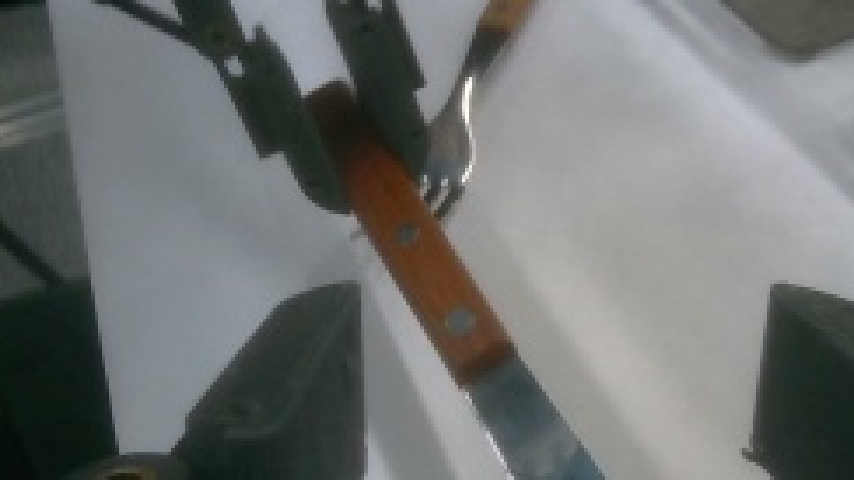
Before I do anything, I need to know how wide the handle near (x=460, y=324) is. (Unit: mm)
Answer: ~14 mm
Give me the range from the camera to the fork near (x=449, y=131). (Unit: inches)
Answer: ~9.9 in
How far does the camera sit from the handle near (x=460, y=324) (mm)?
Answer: ~147 mm
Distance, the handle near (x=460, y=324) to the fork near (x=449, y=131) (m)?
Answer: ~0.120 m
